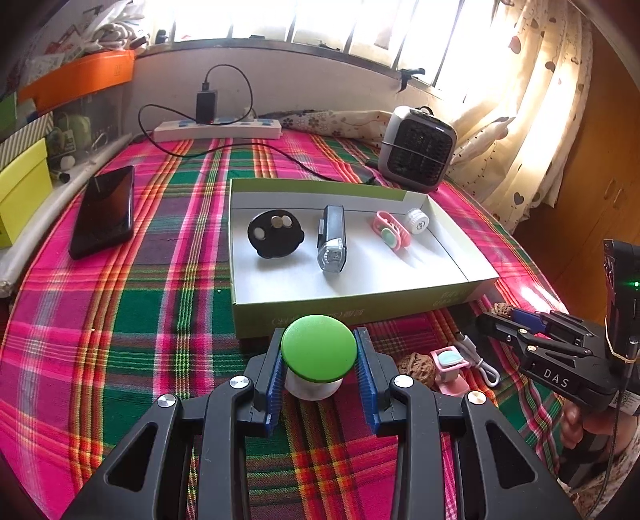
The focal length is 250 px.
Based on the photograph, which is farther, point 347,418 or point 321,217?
point 321,217

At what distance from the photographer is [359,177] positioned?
36.3cm

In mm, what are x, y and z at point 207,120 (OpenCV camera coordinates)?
(-214, -290, 371)

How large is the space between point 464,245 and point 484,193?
636 millimetres

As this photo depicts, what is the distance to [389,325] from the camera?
0.18 m

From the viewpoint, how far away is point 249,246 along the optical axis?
200 millimetres

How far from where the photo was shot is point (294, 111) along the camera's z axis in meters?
0.49

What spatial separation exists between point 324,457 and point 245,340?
0.09 metres

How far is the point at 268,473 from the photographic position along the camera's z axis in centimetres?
9.3

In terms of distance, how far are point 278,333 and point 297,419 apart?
54 millimetres

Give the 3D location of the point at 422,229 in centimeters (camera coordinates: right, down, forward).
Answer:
(12.2, -5.1, 27.2)

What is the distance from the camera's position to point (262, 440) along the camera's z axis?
10.6 cm

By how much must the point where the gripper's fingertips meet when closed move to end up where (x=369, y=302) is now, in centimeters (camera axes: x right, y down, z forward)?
(3.1, -1.6, 1.9)

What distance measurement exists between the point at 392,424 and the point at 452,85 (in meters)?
0.84

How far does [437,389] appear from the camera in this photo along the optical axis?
5.14 inches

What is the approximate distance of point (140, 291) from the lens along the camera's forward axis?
147 mm

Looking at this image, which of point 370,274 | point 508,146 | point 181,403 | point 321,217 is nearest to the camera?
point 181,403

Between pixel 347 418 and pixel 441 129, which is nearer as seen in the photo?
pixel 347 418

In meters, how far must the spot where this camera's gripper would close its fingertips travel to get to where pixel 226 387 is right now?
0.07

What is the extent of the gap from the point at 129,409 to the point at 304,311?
12.3 centimetres

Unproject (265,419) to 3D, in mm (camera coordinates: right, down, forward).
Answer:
(-17, 47, 68)

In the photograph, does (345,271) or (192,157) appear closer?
(345,271)

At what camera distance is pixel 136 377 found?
10.7 cm

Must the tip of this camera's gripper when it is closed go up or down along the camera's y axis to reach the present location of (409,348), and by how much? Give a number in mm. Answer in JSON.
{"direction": "down", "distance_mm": 21}

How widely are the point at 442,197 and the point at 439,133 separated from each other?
0.440ft

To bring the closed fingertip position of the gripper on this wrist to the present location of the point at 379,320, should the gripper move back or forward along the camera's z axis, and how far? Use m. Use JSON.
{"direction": "forward", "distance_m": 0.044}

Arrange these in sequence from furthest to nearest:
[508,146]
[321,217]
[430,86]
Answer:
[508,146] > [430,86] > [321,217]
